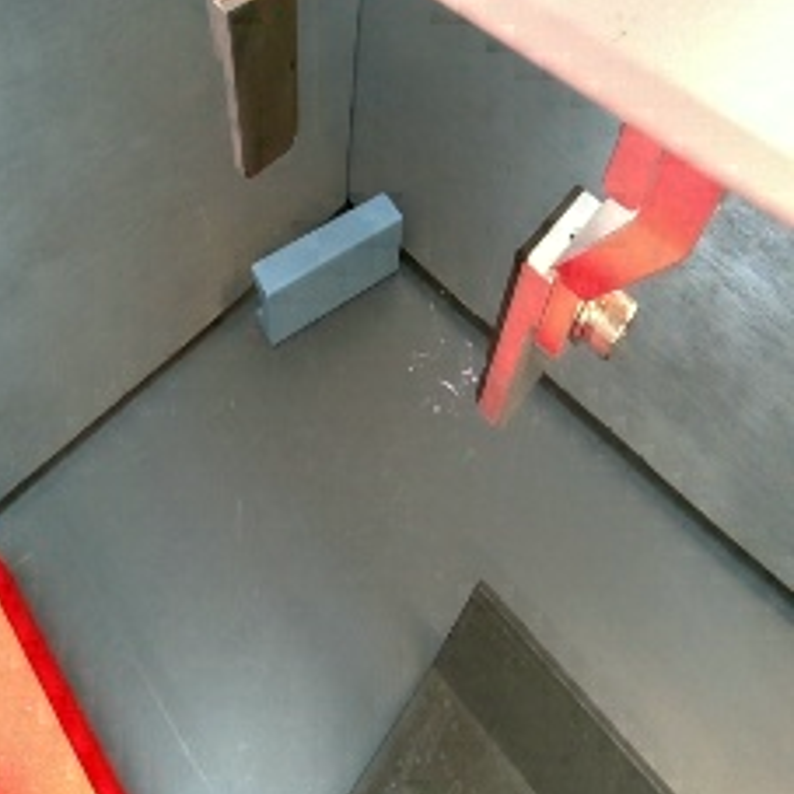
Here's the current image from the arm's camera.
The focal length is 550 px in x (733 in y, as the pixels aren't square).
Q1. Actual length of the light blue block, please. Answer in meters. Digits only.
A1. 0.101

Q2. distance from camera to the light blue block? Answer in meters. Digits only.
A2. 0.341

